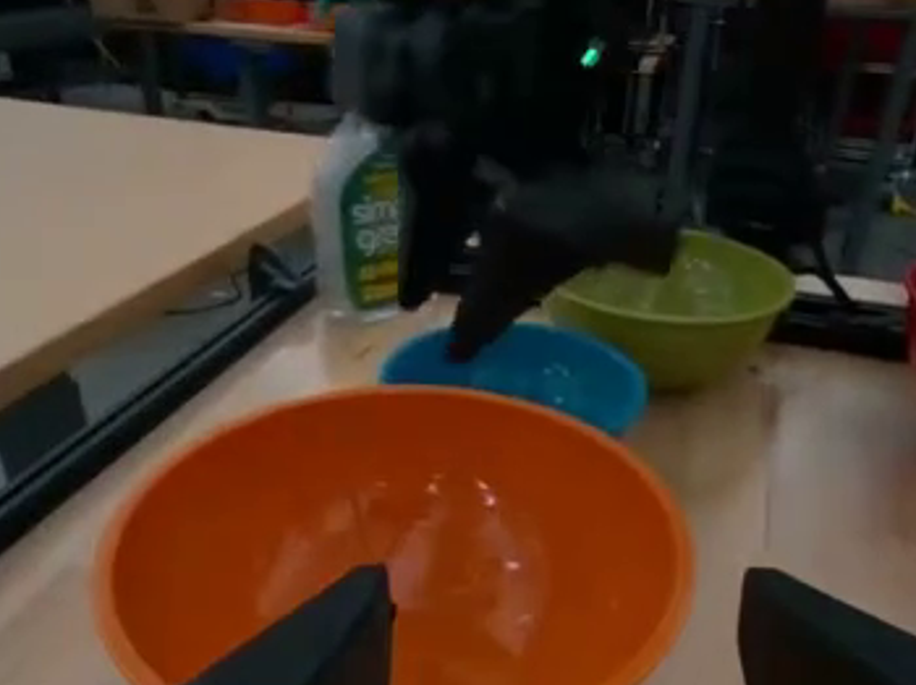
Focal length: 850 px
Compute the lateral displacement of the orange bowl at (x=454, y=484) from the center of the fingertips. Report lengths in cm. Answer in JSON. Use signs: + is left.
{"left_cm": 3.9}
Tell me how much farther the gripper must advance to line up with the orange bowl at (x=454, y=484). Report lengths in cm. Answer in JSON.
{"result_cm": 30.3}
